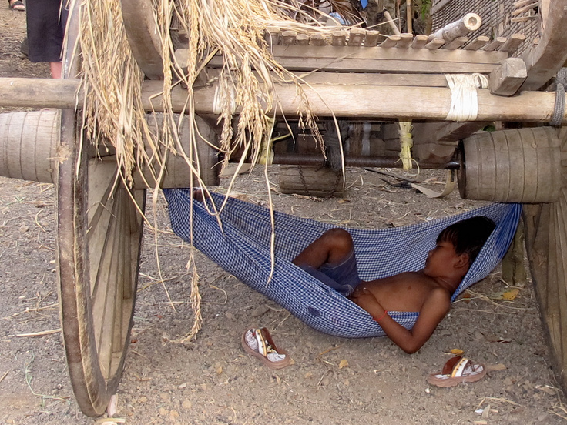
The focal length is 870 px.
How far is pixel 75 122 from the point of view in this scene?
7.32 ft

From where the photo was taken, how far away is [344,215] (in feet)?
15.9

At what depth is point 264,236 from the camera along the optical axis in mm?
3351

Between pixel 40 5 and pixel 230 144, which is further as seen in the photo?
pixel 40 5

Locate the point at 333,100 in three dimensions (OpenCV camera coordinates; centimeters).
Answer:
(12, -28, 211)

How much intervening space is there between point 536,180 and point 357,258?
1.13 m

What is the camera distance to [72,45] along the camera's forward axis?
2.31 metres

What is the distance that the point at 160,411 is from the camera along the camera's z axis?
115 inches

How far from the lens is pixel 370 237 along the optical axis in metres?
3.60

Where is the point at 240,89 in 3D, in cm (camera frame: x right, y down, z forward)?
(-10, -29, 208)

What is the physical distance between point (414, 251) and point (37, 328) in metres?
1.52

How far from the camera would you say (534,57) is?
209cm

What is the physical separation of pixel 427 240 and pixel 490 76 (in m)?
1.52

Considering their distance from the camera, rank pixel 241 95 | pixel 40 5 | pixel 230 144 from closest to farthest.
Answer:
pixel 241 95, pixel 230 144, pixel 40 5

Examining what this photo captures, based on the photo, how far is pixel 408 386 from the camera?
3.13 metres

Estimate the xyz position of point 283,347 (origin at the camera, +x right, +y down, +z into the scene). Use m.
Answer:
(0.00, 0.52, 3.38)

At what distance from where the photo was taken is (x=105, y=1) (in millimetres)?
2085

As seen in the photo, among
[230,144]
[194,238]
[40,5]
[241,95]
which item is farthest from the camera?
[40,5]

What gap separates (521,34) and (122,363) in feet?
5.36

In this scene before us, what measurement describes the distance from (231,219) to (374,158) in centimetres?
65

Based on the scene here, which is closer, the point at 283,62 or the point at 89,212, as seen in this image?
the point at 283,62

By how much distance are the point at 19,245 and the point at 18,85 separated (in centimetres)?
217
